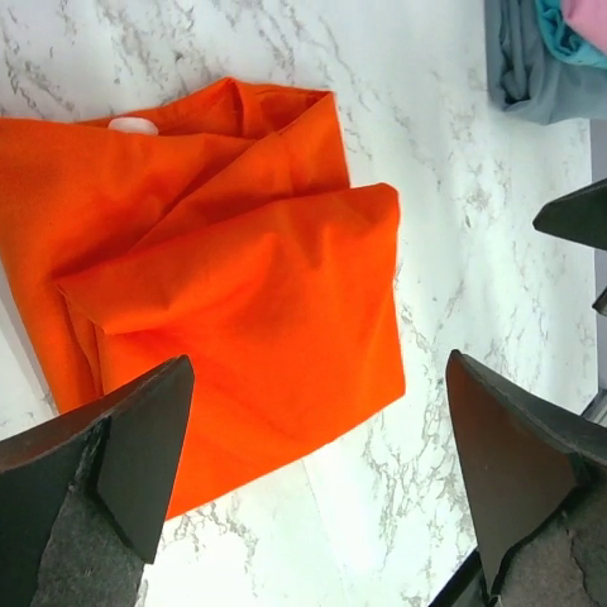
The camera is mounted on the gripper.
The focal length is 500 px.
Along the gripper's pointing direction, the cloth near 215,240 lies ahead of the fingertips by 10.1 cm.
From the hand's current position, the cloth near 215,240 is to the left.
